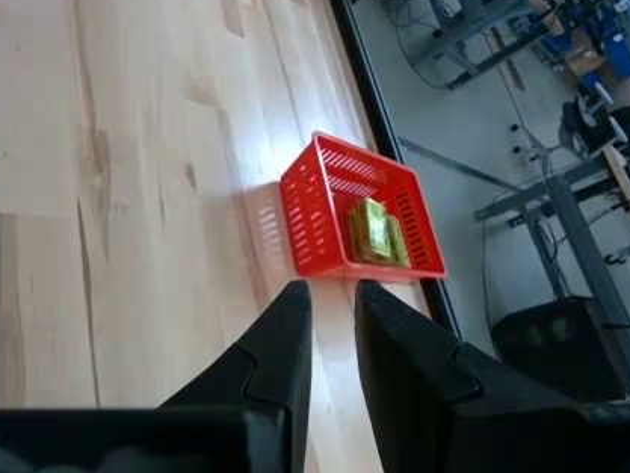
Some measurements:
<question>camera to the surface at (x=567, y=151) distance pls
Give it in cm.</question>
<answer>398.1 centimeters</answer>
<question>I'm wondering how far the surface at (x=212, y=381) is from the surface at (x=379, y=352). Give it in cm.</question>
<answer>3.4 centimeters</answer>
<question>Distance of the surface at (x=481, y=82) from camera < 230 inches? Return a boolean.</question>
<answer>true</answer>
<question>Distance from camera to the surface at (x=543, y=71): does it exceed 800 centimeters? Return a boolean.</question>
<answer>false</answer>
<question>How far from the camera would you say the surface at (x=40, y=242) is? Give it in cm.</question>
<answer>25.2 centimeters</answer>
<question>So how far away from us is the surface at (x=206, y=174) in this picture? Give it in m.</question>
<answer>0.359 meters</answer>
